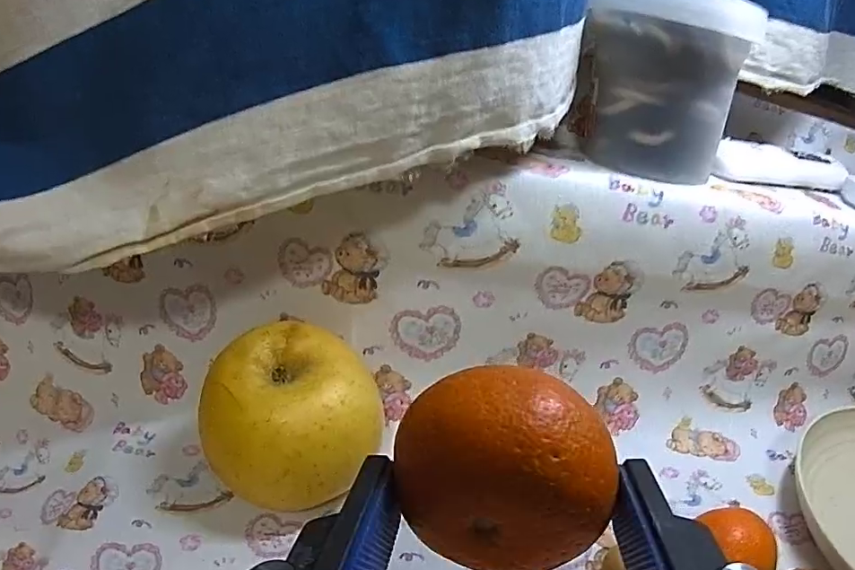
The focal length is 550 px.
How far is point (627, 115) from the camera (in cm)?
26.9
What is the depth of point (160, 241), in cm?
19.5
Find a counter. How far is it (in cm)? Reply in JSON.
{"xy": [56, 537], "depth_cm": 18.9}
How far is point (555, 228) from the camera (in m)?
0.267
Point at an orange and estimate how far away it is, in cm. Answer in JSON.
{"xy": [506, 469], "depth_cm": 10.1}
